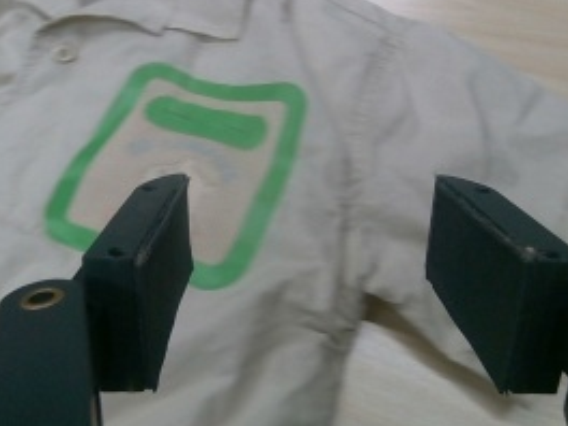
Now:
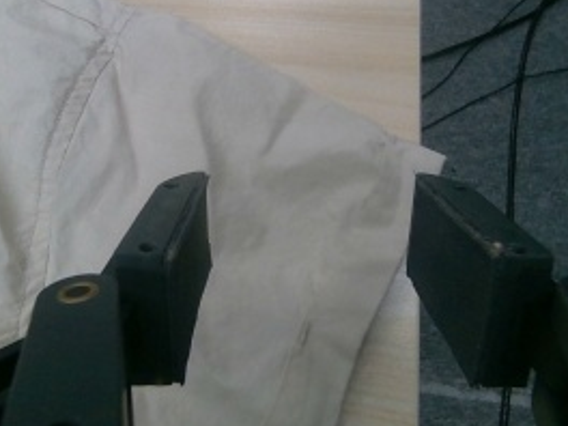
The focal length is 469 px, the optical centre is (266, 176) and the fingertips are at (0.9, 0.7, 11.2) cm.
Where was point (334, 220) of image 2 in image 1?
out of view
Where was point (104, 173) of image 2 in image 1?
[399, 118]
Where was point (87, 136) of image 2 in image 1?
[386, 92]
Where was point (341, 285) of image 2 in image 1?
out of view
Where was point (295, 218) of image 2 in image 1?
[540, 171]
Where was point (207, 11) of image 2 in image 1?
[464, 29]
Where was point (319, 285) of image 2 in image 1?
[566, 214]
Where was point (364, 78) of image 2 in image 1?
out of view
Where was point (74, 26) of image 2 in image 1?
[367, 25]
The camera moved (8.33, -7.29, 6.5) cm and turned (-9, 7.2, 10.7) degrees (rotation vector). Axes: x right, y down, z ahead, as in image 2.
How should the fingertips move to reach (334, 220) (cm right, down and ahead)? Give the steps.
Same point in image 1: out of view, so can't triangulate
Depth by eye ≈ 15.5 cm
Right of the camera = (x − centre x) × depth ÷ focal length = (334 − 266) × 15.5 ÷ 469 = 2.2 cm
Down from the camera = (y − centre y) × depth ÷ focal length = (220 − 176) × 15.5 ÷ 469 = 1.5 cm
From the fingertips = (right, down, depth) − fingertips = (2.2, 1.5, 15.5) − (0.9, 0.7, 11.2) = (1.3, 0.8, 4.3) cm
Between the fingers? no
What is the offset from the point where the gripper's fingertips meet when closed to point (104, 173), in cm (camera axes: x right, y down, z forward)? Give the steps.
Same point in image 1: (399, 118)
Lens distortion: small
Without the rotation = (399, 118) rotated by (9, -7.2, -10.7) degrees = (321, 25)
Disparity in x = 321 − 104 = 217 px
Pixels from centre = 321 − 266 = 55 px
Depth = (focal length × move right − pixels from centre × move ahead) ÷ disparity = (469 × 8.33 − 55 × 6.5) ÷ 217 = (3906.77 − 357.5) ÷ 217 = 3549.27 ÷ 217 = 16.4 cm
Right of the camera = (x − centre x) × depth ÷ focal length = (104 − 266) × 16.4 ÷ 469 = -5.7 cm
Down from the camera = (y − centre y) × depth ÷ focal length = (173 − 176) × 16.4 ÷ 469 = -0.1 cm
From the fingertips = (right, down, depth) − fingertips = (-5.7, -0.1, 16.4) − (0.9, 0.7, 11.2) = (-6.6, -0.8, 5.2) cm
Between the fingers? no
